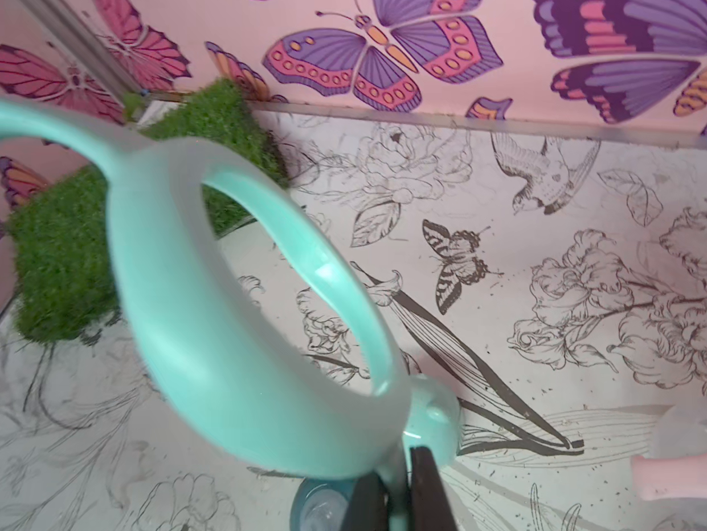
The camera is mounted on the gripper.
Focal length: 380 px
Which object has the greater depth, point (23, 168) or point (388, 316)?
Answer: Point (23, 168)
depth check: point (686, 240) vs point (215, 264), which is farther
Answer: Point (686, 240)
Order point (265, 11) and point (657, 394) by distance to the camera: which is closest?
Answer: Point (657, 394)
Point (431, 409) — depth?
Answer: Roughly 10.6in
